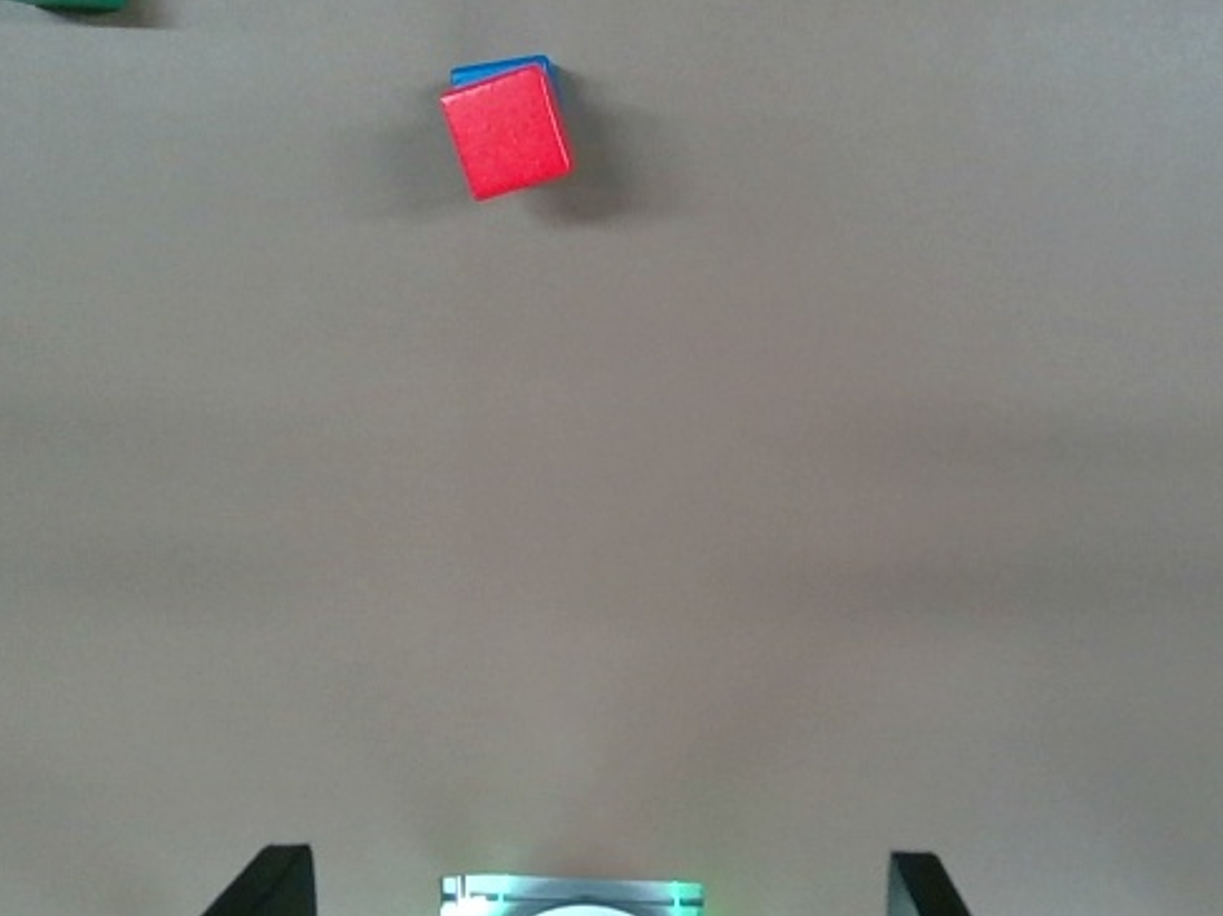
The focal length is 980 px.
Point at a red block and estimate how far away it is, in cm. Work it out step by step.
Position in the image: (504, 122)
Opposite edges: (491, 79), (525, 187)
Size in pixels = sqrt((525 - 491)^2 + (187 - 79)^2) = 113 px
True size ≈ 5.0 cm
Depth = focal length * true size / size in pixels = 980 * 5.0 / 113 = 43.4 cm
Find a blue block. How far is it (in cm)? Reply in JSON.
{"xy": [481, 71], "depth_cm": 48.9}
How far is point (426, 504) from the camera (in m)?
0.61
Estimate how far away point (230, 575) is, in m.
0.62
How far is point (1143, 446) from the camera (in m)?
0.61
